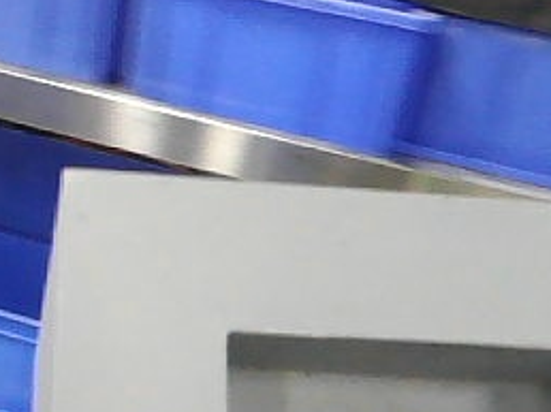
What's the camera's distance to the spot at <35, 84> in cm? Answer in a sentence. The spot at <35, 84> has a depth from the camera of 125 centimeters.
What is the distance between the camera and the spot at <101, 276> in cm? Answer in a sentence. The spot at <101, 276> appears at a camera distance of 13 centimeters.
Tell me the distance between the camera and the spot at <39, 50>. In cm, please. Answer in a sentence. Measured from the camera, the spot at <39, 50> is 139 centimeters away.
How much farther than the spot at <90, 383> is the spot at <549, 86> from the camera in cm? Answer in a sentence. The depth of the spot at <549, 86> exceeds that of the spot at <90, 383> by 117 centimeters.
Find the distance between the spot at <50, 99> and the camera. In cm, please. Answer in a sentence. The estimated depth of the spot at <50, 99> from the camera is 125 centimeters.
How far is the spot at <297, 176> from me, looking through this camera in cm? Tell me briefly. The depth at the spot at <297, 176> is 119 centimeters.
